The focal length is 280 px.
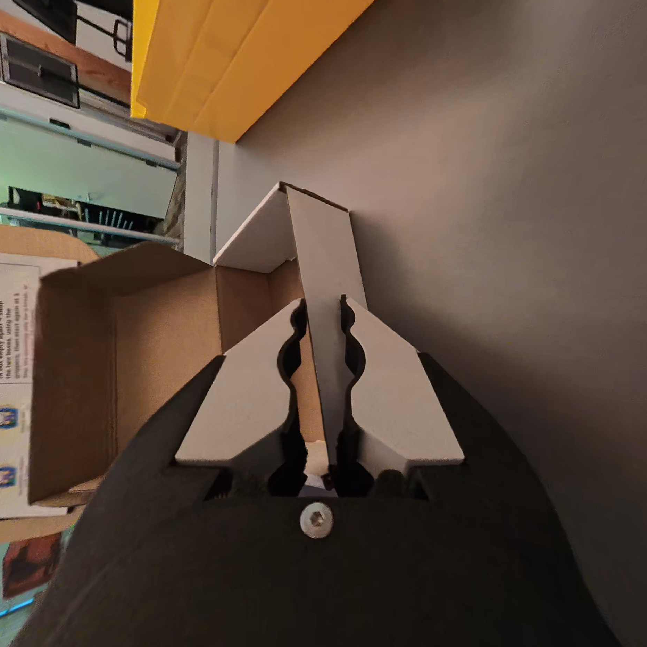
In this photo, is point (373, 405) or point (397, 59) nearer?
point (373, 405)

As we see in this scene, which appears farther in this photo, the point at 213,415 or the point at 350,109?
the point at 350,109

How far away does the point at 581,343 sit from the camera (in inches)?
3.80

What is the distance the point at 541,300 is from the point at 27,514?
0.50 metres

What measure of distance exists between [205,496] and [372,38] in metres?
0.25

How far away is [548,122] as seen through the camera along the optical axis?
10.5 centimetres

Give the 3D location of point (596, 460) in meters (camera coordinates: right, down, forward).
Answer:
(0.092, 0.046, 0.093)

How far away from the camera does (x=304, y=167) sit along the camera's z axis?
0.23 metres

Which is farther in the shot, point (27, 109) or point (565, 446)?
point (27, 109)

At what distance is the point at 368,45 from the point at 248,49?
9.0 cm

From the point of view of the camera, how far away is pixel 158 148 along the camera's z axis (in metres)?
3.46

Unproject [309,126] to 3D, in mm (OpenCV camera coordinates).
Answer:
(-11, -155, 223)

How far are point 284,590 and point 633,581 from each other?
0.12 metres

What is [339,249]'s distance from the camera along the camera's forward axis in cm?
16.4

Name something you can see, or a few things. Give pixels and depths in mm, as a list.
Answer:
- mailer box [326,266]: 153 mm
- grey desk [498,208]: 118 mm

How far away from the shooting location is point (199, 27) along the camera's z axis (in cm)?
18.7

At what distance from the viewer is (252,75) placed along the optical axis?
23.0 centimetres

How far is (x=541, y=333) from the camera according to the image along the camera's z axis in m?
0.10
